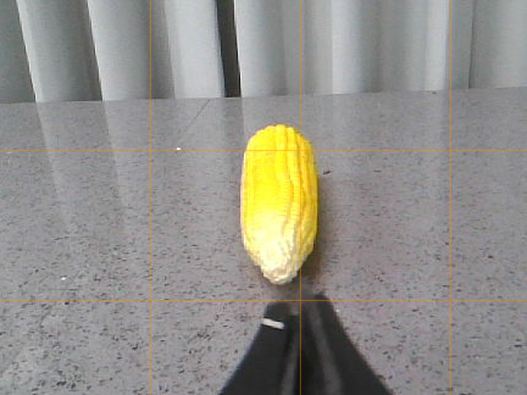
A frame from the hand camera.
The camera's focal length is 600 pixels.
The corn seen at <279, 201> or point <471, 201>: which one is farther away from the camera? point <471, 201>
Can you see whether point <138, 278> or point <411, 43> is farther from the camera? point <411, 43>
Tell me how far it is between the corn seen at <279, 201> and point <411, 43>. 45.5 centimetres
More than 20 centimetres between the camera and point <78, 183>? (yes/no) yes
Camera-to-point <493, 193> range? 42.3 centimetres
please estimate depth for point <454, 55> 70.1 centimetres
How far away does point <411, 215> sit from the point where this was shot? 39.8 centimetres
